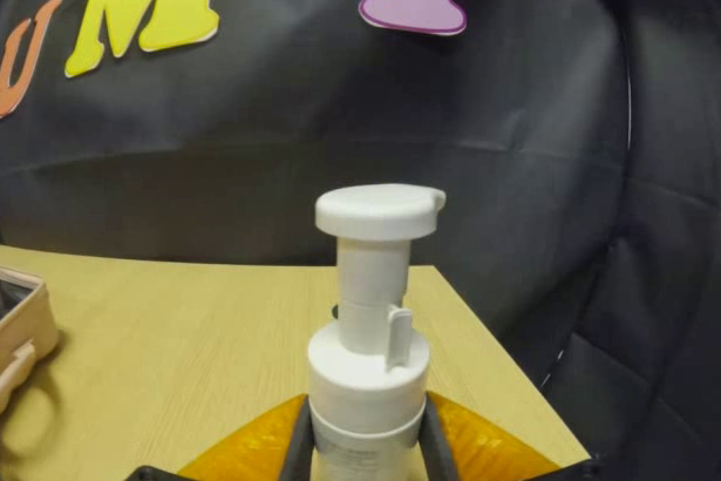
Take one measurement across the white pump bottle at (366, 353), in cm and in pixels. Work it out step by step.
Physical size ≈ 3.9 cm
Edges: (307, 348), (431, 359)
Apparent size = √((431 − 307)² + (359 − 348)²) = 124 px
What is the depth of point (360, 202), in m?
0.095
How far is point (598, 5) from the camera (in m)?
0.506
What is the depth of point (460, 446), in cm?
10.5
